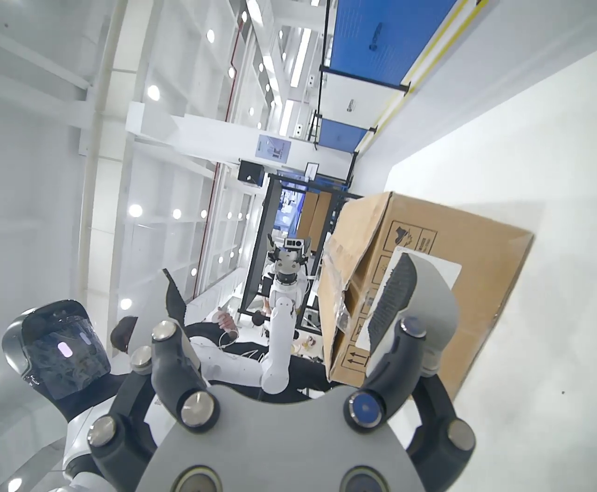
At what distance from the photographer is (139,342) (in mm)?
79

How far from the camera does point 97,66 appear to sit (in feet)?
10.570

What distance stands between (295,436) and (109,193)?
5.100 meters

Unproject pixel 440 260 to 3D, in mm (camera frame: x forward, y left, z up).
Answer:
(240, -161, -16)

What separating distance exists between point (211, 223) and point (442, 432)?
21.588 feet

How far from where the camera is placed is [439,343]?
7.4 centimetres

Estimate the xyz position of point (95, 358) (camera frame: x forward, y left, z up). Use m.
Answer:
(0.504, 0.453, -0.258)

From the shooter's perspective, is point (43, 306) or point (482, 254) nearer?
point (482, 254)

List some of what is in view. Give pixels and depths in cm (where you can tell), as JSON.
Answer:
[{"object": "box", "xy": [485, 276], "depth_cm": 23.6}, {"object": "table", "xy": [537, 372]}]

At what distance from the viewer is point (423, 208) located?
233 millimetres

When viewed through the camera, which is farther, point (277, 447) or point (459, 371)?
point (459, 371)

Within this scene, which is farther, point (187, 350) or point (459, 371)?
point (459, 371)

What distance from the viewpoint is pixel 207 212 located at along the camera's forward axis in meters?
6.331

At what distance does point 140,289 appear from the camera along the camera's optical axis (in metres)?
4.759

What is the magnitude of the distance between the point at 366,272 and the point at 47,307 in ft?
2.214

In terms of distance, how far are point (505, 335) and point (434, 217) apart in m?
0.148

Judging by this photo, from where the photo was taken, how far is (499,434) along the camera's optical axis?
0.201m

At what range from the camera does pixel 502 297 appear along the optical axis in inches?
9.38
